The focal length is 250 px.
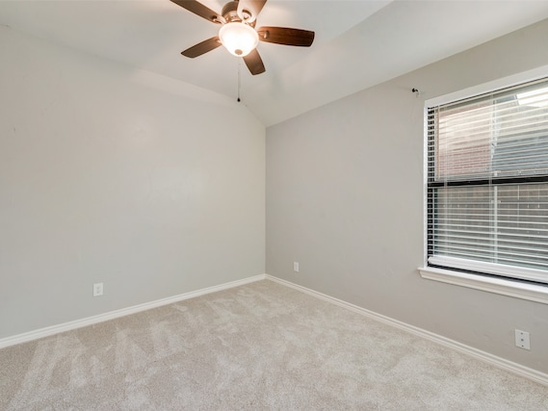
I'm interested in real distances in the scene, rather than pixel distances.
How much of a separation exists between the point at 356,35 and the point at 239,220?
2503 millimetres

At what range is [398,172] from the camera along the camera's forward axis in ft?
7.62

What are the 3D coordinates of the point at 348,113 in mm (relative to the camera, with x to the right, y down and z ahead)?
(813, -1010, 2738)

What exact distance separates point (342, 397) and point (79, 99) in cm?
320

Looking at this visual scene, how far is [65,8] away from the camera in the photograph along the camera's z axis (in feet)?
6.15

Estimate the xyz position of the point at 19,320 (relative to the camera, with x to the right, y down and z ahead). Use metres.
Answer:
(-2.11, 0.95, 2.12)

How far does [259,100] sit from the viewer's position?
3.35m

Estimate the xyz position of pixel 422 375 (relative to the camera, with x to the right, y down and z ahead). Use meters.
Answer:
(1.00, 1.14, 1.68)

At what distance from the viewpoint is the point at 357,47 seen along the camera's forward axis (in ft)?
7.23

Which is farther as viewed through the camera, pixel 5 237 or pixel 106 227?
pixel 106 227

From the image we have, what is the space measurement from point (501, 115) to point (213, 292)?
3355 millimetres

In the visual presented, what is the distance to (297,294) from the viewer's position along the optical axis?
10.4ft

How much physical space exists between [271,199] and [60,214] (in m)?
2.40

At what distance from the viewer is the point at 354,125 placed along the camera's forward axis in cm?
268

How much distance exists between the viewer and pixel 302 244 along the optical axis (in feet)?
10.8

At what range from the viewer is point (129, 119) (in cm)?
265

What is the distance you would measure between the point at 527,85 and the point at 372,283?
1.98 m

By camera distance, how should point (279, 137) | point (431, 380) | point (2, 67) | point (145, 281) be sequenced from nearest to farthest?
1. point (431, 380)
2. point (2, 67)
3. point (145, 281)
4. point (279, 137)

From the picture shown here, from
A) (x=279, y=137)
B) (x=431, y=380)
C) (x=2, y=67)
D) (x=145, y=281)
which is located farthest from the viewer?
(x=279, y=137)

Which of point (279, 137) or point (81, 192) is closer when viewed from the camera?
point (81, 192)

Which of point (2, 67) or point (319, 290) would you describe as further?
point (319, 290)

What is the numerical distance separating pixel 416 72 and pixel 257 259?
294 centimetres

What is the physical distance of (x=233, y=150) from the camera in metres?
3.48
